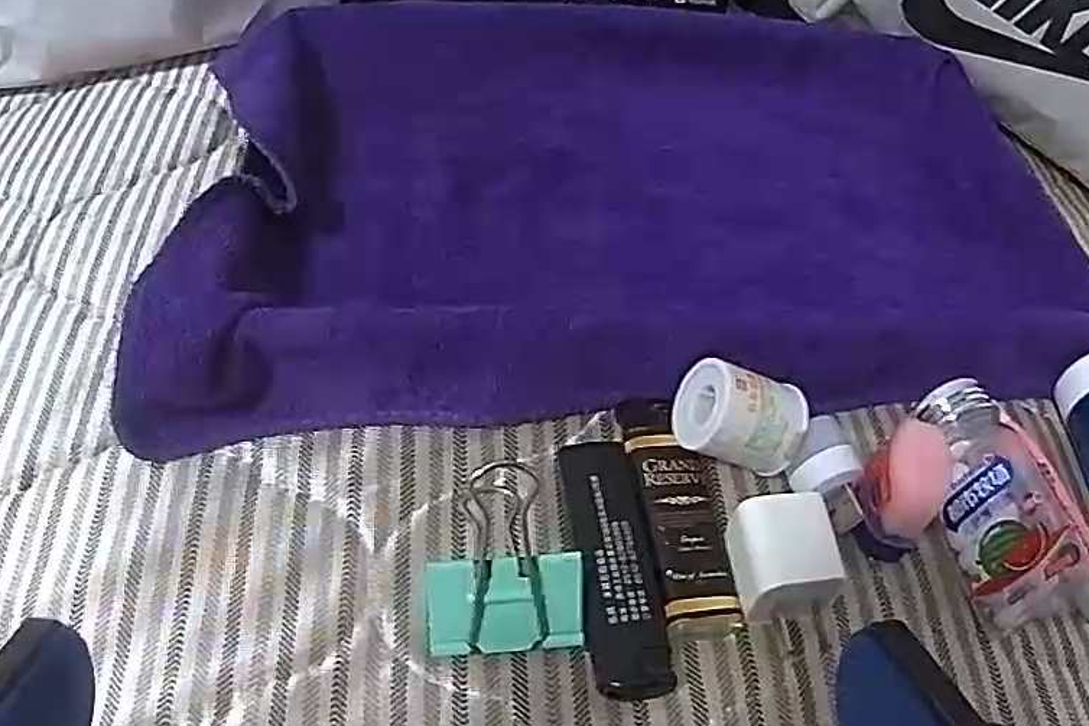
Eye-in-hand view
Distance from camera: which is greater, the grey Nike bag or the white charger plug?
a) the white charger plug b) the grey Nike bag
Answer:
b) the grey Nike bag
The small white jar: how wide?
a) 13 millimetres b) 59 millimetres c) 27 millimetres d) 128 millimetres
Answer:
c) 27 millimetres
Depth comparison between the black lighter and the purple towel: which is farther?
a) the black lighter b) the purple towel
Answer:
b) the purple towel
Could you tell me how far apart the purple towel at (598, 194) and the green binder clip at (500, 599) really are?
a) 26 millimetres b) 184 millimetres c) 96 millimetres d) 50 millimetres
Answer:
b) 184 millimetres
